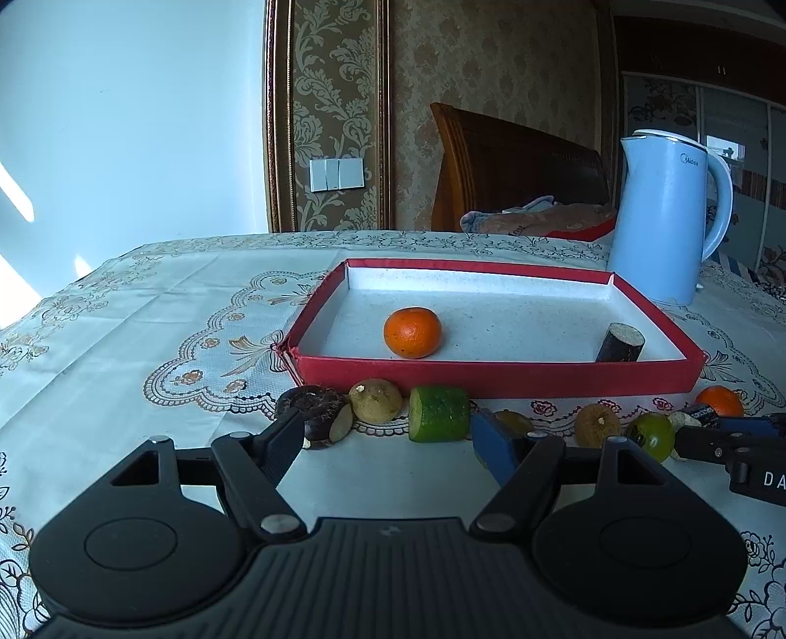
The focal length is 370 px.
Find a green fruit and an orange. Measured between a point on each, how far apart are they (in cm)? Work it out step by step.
Green fruit: at (651, 431), depth ≈ 16.3 cm
Orange: at (413, 331), depth ≈ 26.5 cm
Offset across the image ≈ 14.2 cm
Depth offset = 26.5 - 16.3 = 10.2 cm
Distance = √(offset across the image² + depth offset²) = √(14.2² + 10.2²) = 17.5 cm
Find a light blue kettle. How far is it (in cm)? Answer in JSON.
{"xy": [661, 247], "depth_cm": 38.4}
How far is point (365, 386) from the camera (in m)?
0.217
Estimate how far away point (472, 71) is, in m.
1.236
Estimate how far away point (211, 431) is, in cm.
20.3
